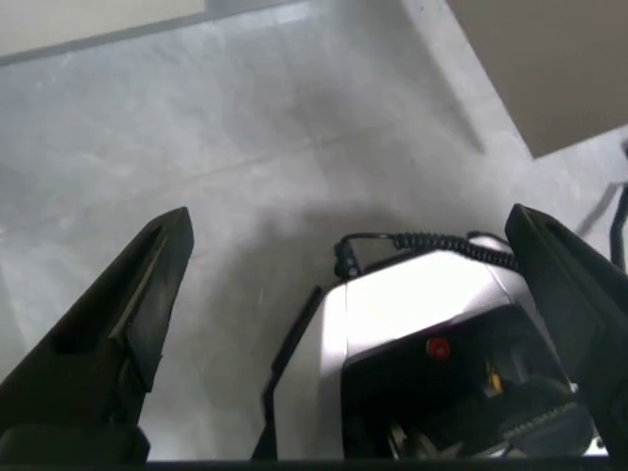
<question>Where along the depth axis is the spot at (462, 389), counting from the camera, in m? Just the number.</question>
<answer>0.528</answer>
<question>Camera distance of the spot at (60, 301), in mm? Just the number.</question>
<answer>694</answer>
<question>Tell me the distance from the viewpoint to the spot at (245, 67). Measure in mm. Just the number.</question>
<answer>778</answer>
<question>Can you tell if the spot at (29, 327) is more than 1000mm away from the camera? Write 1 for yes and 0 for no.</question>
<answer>0</answer>
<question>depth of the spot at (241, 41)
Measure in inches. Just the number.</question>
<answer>30.7</answer>
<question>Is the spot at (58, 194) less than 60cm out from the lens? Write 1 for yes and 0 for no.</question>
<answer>0</answer>
